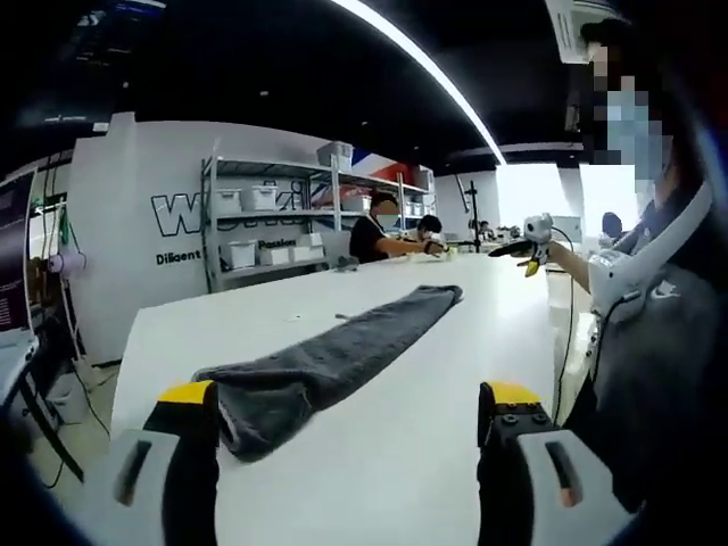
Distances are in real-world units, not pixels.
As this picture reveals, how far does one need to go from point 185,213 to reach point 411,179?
4714 millimetres

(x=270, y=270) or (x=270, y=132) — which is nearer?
(x=270, y=270)

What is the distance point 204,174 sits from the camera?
2122 mm

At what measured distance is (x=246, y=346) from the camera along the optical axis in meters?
0.447

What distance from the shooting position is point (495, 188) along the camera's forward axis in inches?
208.74

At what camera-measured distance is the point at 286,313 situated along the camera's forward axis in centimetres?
66.2

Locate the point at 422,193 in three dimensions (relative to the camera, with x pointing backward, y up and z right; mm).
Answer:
(-4840, 1749, 1422)

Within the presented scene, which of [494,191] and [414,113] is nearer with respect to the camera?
[414,113]

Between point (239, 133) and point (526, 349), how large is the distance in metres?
3.391

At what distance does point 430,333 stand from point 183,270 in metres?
2.631

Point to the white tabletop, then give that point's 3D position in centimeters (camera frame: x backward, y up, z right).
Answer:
(387, 455), at (-18.5, -17.6, 3.0)

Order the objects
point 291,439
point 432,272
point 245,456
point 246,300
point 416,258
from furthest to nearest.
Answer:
point 416,258, point 432,272, point 246,300, point 291,439, point 245,456

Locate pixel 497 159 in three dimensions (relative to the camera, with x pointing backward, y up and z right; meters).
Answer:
(-4.968, 3.022, 3.700)

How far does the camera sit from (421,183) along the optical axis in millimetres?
4978

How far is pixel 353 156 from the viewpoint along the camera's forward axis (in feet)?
13.332

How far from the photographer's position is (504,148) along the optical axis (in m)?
4.298

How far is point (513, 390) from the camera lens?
8.5 cm

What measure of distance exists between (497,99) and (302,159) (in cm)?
322.6

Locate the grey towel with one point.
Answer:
[324, 364]
